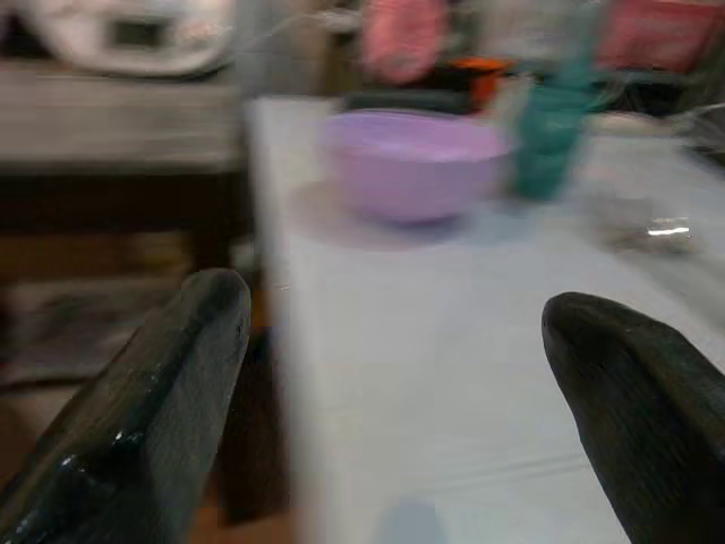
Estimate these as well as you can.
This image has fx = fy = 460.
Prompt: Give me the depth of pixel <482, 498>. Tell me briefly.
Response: Estimated at 16.8 cm.

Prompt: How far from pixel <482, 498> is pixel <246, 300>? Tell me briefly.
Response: I'd say 12.4 cm.

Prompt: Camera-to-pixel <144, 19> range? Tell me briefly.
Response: The camera is 76.1 cm from pixel <144, 19>.

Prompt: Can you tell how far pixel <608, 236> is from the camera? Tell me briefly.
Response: 38.6 cm from the camera.

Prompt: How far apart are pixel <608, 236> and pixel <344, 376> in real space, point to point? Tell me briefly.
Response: About 28.5 cm, straight-line.

